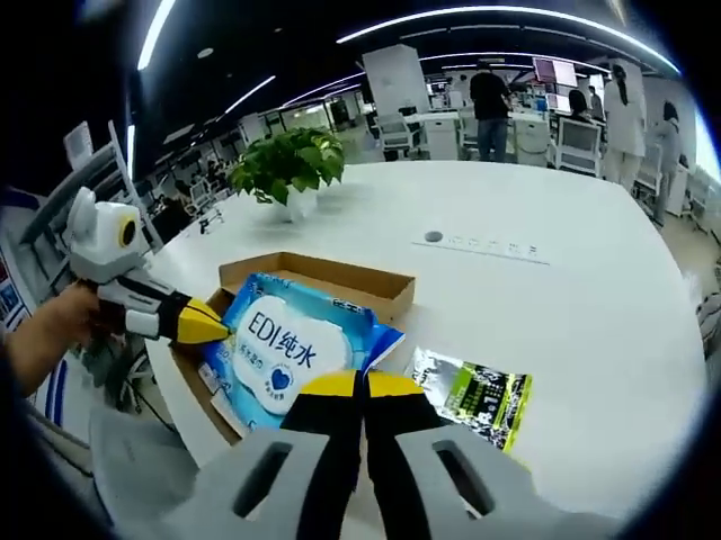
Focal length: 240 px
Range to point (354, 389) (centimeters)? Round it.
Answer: 9 centimeters
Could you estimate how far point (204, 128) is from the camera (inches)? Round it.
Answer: 183 inches
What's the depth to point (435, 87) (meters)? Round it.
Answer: 4.28 meters
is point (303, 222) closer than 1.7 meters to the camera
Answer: Yes
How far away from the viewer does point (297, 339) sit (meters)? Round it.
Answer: 0.15 meters
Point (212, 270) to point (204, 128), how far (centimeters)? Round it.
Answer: 672 centimeters
